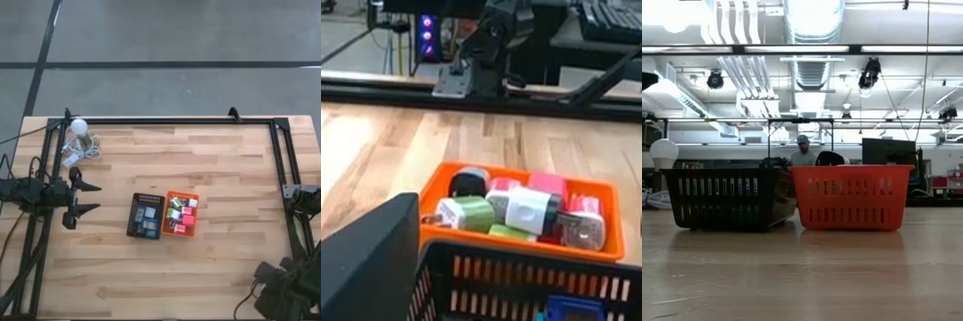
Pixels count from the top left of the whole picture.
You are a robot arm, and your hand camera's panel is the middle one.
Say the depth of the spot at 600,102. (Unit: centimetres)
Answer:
about 77.2 cm
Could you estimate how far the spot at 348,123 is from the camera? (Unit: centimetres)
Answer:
about 67.5 cm
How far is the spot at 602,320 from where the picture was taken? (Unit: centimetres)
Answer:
about 30.2 cm
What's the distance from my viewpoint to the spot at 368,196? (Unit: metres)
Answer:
about 0.501 m
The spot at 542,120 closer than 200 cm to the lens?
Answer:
yes
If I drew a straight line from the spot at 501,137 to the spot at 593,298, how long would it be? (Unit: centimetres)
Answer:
about 36.1 cm
